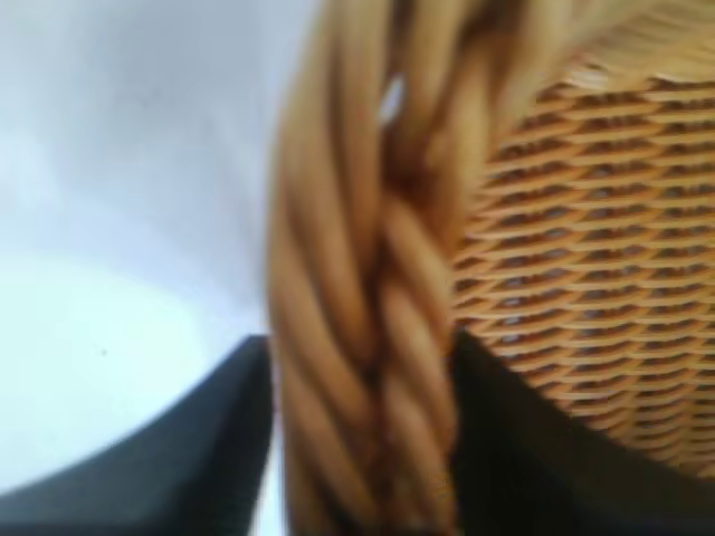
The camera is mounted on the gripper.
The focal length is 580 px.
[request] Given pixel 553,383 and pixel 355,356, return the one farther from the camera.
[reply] pixel 553,383
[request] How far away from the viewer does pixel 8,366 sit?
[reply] 5.3 in
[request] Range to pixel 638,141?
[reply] 5.5 in
